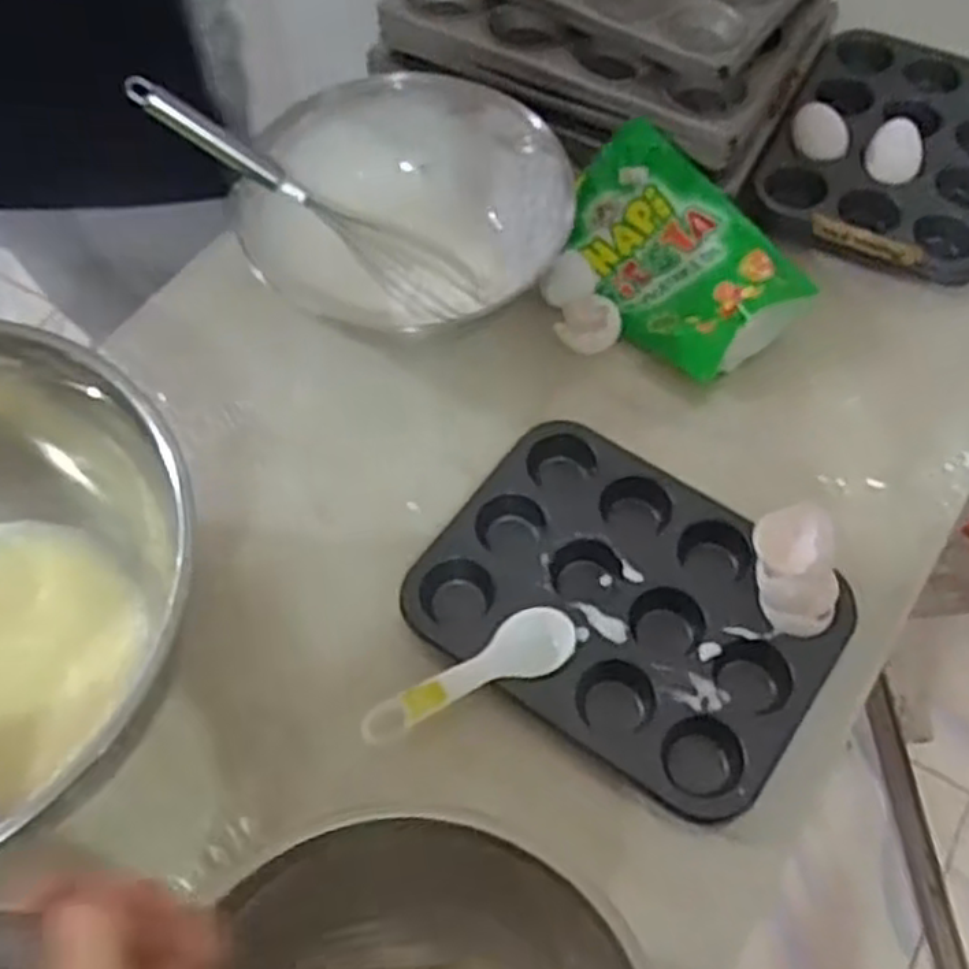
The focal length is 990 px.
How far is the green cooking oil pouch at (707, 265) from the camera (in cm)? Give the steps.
Edge pixels: (584, 168), (764, 348)
True span across the line of sight ≈ 19.7 cm
Span in pixels = √((764 − 584)² + (348 − 168)²) = 255 px
Depth = focal length × true span / span in pixels = 990 × 19.7 / 255 = 76.5 cm
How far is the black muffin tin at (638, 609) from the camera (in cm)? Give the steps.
Edge pixels: (460, 511), (802, 722)
True span across the line of sight ≈ 26.0 cm
Span in pixels = √((802 − 460)² + (722 − 511)²) = 402 px
Depth = focal length × true span / span in pixels = 990 × 26.0 / 402 = 64.0 cm
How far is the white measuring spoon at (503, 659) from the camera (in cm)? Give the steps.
Edge pixels: (361, 724), (577, 630)
True span across the line of sight ≈ 14.5 cm
Span in pixels = √((577 − 361)² + (724 − 630)²) = 236 px
Depth = focal length × true span / span in pixels = 990 × 14.5 / 236 = 60.8 cm
